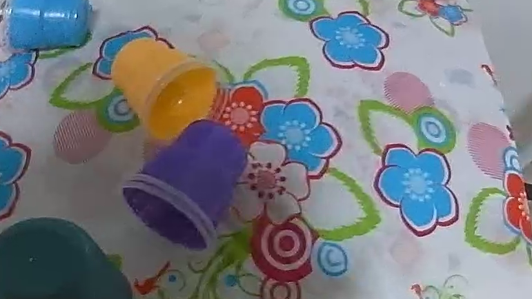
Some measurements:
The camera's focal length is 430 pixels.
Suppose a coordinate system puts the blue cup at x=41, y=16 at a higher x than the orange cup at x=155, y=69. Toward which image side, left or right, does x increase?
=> left
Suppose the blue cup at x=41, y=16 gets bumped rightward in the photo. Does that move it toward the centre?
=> yes
